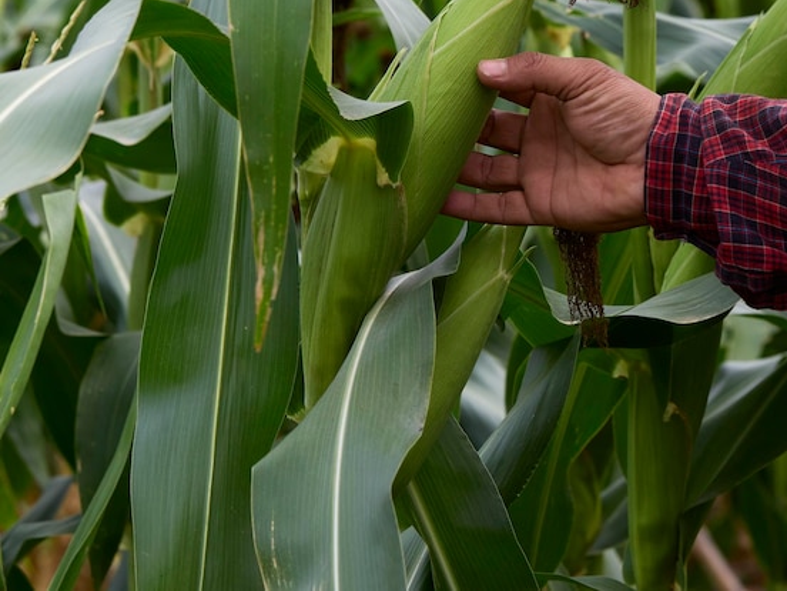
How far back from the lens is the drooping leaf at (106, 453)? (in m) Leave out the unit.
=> 1.598
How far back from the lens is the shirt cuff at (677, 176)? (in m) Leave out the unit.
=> 1.340
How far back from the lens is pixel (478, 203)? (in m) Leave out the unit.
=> 1.345
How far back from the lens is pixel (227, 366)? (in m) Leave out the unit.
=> 1.243
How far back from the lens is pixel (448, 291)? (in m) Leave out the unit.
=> 1.283
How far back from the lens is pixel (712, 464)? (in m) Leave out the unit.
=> 1.537
